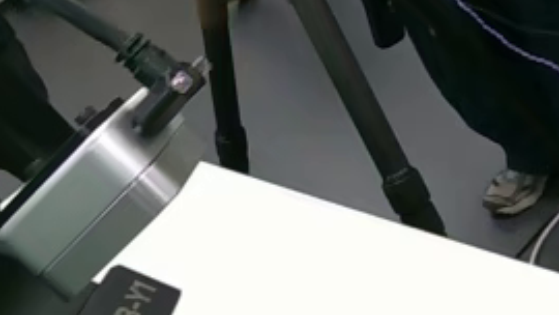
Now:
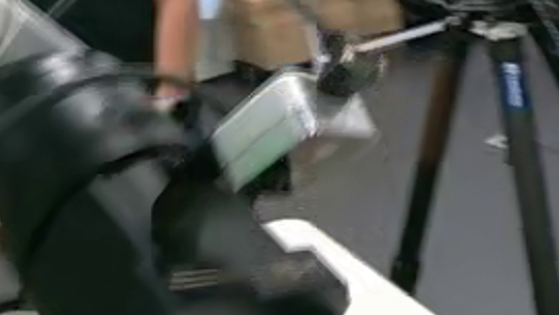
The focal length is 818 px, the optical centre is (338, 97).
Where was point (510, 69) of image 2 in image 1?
out of view
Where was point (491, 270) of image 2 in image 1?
[324, 106]
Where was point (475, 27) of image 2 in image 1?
out of view
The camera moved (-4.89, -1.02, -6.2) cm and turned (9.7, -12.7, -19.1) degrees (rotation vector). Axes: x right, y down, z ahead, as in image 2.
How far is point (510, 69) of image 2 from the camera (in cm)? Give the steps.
In image 1: out of view, so can't triangulate
Estimated depth ~ 105.4 cm
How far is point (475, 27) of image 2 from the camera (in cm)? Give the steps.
In image 1: out of view, so can't triangulate
Estimated depth ~ 110.6 cm
